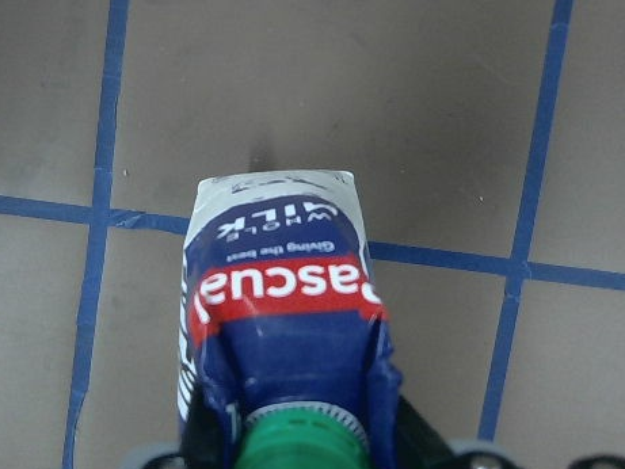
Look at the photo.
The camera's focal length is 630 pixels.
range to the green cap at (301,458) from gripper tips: 36 mm.
